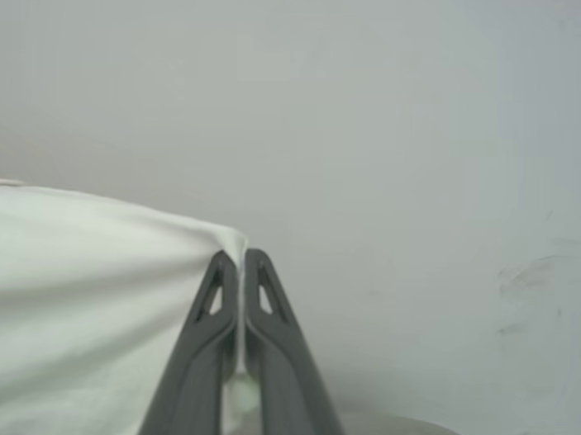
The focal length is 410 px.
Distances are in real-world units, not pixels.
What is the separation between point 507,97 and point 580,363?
0.483 metres

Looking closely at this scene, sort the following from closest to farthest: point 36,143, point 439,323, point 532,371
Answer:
point 36,143 → point 439,323 → point 532,371

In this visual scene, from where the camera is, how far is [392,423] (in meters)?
0.462

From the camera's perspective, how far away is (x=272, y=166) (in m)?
0.424

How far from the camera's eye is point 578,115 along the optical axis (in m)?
0.453

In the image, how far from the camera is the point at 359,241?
487 millimetres

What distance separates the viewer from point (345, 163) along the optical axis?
0.436m

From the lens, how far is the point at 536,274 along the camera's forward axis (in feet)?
1.834

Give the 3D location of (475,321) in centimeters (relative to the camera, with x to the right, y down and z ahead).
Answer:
(25.4, 14.4, 58.5)

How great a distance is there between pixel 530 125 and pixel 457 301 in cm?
23.5

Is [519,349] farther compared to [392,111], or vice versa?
[519,349]

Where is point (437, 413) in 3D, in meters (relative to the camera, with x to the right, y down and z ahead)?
(0.241, 0.324, 0.679)

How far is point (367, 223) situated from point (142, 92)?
0.914 feet

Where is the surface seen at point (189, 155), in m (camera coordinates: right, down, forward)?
(-0.102, -0.063, 0.401)

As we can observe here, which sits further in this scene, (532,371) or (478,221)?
(532,371)

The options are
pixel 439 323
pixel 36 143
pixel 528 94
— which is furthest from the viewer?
pixel 439 323

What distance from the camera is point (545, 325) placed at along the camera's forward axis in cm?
61.1

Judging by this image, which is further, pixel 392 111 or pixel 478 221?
pixel 478 221

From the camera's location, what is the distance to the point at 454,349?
606 millimetres

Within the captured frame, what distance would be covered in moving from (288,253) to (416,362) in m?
0.284

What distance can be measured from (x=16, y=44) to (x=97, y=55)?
6.9 cm

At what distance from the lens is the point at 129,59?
0.349m

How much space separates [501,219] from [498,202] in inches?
0.94
